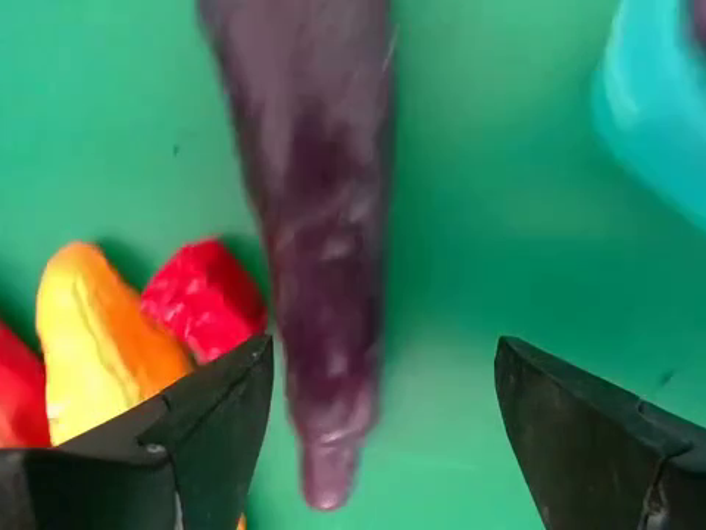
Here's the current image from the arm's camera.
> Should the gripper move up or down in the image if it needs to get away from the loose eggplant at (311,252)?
down
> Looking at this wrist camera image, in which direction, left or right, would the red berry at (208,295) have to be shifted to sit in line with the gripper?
right
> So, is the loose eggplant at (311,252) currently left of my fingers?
Yes.
